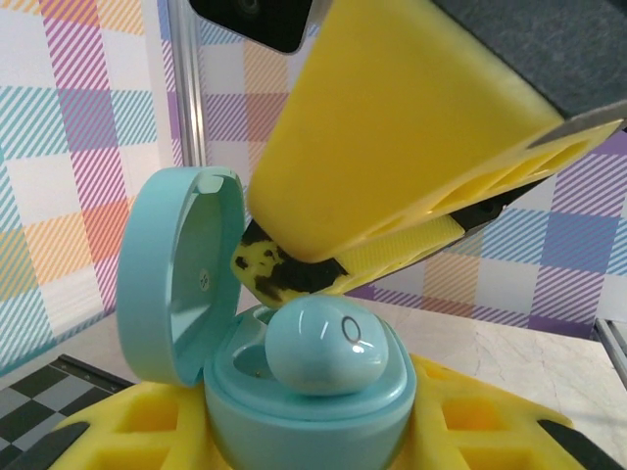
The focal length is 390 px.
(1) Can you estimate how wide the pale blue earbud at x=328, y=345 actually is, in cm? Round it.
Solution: roughly 2 cm
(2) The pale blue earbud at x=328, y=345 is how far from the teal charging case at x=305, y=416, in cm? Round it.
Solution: Best guess: 1 cm.
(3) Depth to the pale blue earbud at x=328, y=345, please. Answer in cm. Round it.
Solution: Roughly 6 cm.
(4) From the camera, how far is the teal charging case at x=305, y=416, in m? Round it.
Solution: About 0.05 m from the camera.
